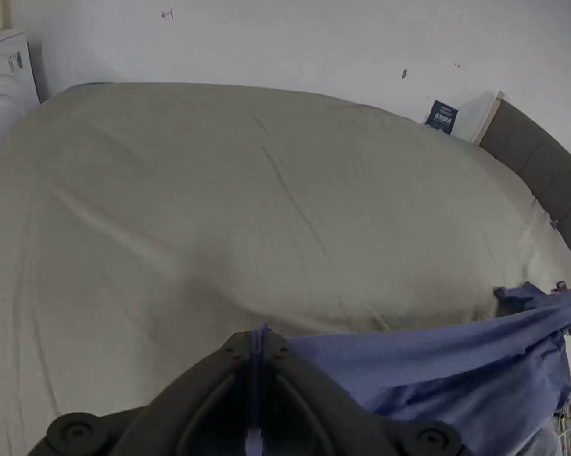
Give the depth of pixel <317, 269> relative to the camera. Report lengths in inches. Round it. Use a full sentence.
The camera is separated from pixel <317, 269> by 12 inches.
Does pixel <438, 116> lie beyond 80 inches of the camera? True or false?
false
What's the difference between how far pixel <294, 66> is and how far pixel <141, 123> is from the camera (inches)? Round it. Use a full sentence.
Behind pixel <141, 123>, at a greater camera distance, sits pixel <294, 66>, by 15 inches.
